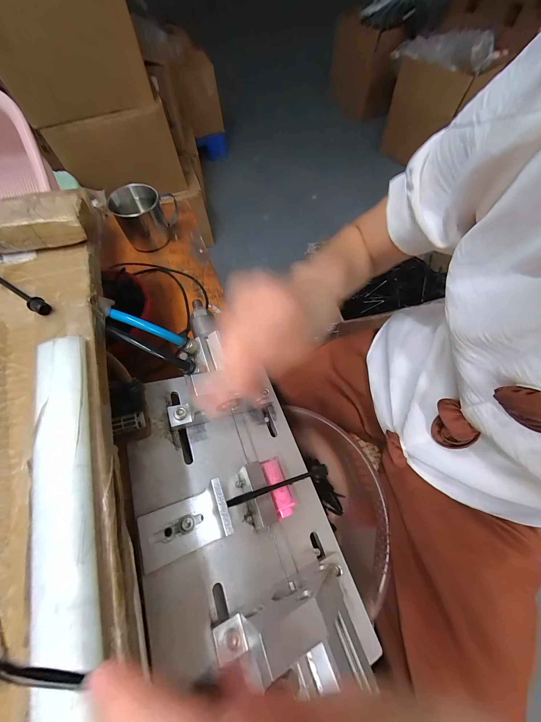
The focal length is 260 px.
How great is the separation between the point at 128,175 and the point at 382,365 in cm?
138.7

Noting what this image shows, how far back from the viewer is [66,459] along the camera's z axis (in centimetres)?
14.2

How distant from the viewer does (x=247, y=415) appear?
28.1 centimetres

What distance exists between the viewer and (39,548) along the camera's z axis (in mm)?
124

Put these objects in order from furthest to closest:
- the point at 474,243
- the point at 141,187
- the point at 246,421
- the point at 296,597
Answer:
the point at 141,187 → the point at 246,421 → the point at 474,243 → the point at 296,597

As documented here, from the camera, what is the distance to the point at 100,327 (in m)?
0.20

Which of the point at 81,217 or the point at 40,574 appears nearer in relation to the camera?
the point at 40,574

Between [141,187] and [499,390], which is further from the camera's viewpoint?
[141,187]

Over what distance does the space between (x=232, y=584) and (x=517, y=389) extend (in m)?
0.27

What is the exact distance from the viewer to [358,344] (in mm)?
461

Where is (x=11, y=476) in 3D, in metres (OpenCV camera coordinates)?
(-0.146, 0.065, 0.148)

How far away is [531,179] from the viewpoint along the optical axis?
0.17 m

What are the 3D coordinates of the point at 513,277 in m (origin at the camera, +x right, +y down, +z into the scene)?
(0.190, -0.065, 0.204)

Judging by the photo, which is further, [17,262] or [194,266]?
[194,266]

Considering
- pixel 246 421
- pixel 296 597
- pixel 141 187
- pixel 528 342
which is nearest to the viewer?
pixel 296 597

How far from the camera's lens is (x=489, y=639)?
26.8 centimetres

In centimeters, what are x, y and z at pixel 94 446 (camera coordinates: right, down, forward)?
(-10.5, 5.1, 15.6)

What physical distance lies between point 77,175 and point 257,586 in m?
1.58

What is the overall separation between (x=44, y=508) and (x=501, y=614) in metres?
0.44

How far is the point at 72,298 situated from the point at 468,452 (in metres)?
0.43

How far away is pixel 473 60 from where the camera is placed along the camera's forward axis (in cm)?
133.8

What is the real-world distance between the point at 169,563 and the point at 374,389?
35.1 cm

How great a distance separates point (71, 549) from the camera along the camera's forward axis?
125mm
